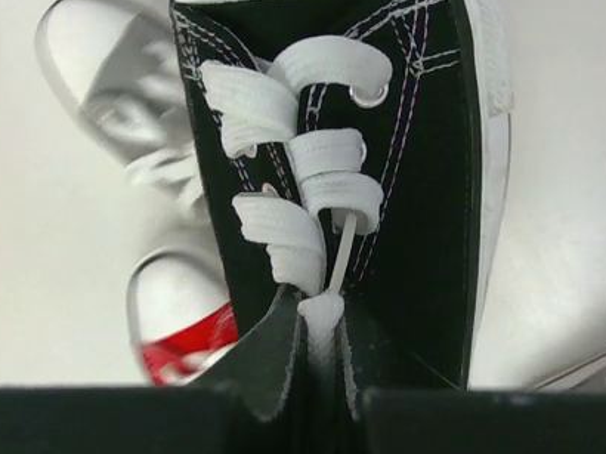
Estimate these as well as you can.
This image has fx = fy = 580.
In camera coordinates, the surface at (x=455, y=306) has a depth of 15.6 centimeters.
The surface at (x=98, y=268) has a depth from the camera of 38.2 centimeters.
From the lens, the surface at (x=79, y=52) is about 32.5 centimeters away.
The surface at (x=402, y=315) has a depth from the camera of 15.3 centimeters.
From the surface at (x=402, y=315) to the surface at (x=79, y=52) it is 26.0 centimeters.
